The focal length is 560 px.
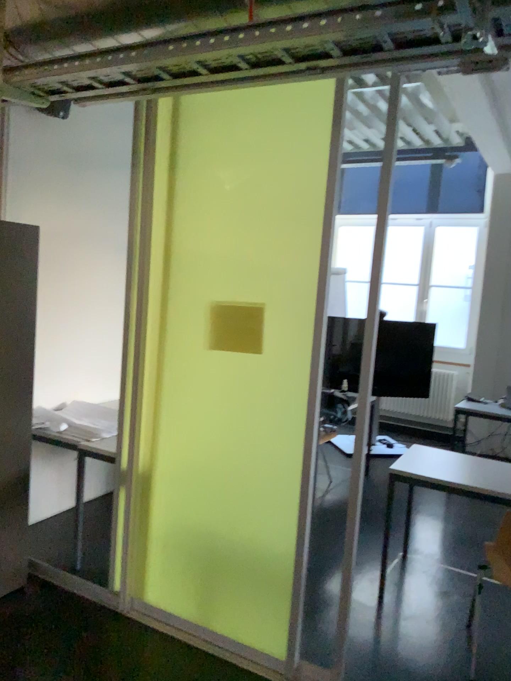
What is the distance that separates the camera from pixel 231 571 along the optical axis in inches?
101

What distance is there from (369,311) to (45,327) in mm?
2275

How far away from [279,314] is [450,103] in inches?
97.0

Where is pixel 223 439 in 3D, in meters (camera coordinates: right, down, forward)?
(-0.14, 0.48, 2.55)

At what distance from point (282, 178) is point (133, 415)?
1327 millimetres

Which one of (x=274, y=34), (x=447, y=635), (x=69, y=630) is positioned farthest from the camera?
(x=447, y=635)

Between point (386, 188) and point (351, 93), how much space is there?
0.39 m

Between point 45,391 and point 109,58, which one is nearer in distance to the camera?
point 109,58

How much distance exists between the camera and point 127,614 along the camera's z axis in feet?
9.09

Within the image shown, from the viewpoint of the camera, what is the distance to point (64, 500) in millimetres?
3939

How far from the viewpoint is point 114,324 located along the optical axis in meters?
4.35

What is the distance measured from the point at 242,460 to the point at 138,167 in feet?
4.73

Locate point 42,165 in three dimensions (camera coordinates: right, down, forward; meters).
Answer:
(-1.31, -1.04, 3.50)

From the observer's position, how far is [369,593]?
3.18m

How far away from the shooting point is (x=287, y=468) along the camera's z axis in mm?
2387

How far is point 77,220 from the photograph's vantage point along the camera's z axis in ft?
12.7

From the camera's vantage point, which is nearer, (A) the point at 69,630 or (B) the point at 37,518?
(A) the point at 69,630

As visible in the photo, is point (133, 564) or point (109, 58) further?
point (133, 564)

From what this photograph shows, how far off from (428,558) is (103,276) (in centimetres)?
298

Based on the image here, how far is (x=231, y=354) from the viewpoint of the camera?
2508 mm

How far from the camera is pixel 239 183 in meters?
2.46

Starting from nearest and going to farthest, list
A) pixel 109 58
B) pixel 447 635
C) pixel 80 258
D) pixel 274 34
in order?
pixel 274 34
pixel 109 58
pixel 447 635
pixel 80 258

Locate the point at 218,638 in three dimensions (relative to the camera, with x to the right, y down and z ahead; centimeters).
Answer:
(-17, 140, 259)
